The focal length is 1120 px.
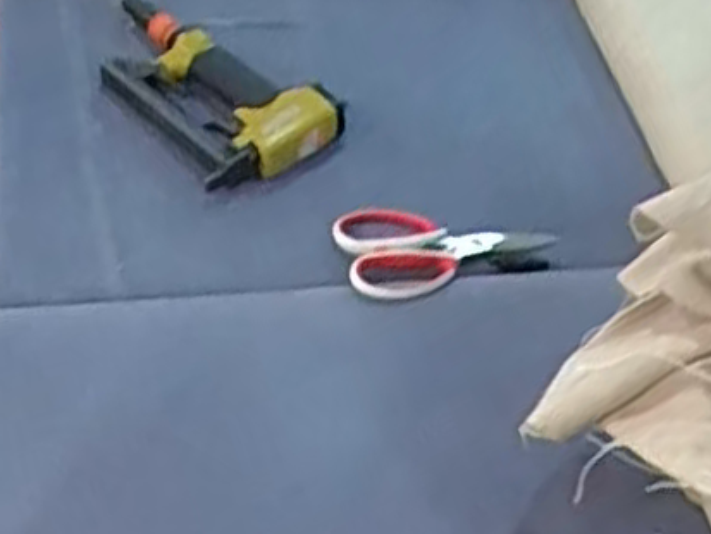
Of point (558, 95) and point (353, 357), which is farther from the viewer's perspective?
point (558, 95)

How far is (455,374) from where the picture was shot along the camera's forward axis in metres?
0.83

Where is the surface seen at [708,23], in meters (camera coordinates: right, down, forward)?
(0.318, -0.220, 1.020)

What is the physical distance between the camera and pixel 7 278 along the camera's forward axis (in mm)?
855

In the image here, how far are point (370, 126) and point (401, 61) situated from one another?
0.10 meters

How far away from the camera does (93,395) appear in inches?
31.94

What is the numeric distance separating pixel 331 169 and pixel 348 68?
5.15 inches

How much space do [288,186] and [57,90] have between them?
0.887 ft

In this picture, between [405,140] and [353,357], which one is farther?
[405,140]

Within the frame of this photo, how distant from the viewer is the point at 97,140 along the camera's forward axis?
3.169 ft

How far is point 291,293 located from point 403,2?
373 millimetres

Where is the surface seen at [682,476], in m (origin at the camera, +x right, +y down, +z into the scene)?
(0.187, 0.120, 0.651)

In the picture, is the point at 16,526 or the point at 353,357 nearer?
the point at 16,526

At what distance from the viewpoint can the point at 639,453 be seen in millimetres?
677

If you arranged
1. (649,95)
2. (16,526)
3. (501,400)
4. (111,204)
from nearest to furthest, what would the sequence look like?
(16,526) < (501,400) < (111,204) < (649,95)

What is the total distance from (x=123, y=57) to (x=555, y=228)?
1.459ft

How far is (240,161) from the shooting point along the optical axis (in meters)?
0.94

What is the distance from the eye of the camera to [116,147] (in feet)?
3.16

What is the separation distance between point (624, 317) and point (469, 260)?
0.606ft

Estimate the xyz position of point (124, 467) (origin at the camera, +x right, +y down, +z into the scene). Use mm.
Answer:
(-161, 140, 778)

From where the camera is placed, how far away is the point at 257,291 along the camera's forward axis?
2.882 ft

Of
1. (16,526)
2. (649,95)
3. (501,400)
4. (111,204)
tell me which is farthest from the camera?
(649,95)

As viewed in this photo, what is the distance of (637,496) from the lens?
78.0 cm
